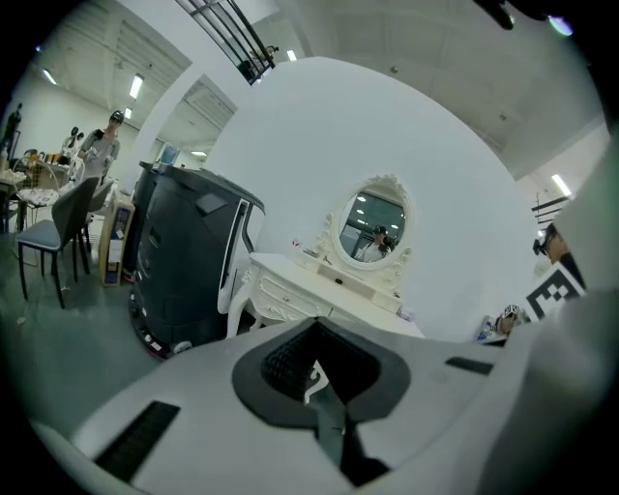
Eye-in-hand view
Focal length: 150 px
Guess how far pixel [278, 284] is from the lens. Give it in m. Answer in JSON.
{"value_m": 0.649}
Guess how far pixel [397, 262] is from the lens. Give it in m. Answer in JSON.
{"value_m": 0.866}
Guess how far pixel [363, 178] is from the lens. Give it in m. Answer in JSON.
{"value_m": 0.977}
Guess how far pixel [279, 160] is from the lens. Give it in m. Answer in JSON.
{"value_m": 1.196}
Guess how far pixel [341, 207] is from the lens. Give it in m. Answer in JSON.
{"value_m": 0.998}
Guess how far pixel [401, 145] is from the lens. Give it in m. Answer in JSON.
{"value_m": 0.904}
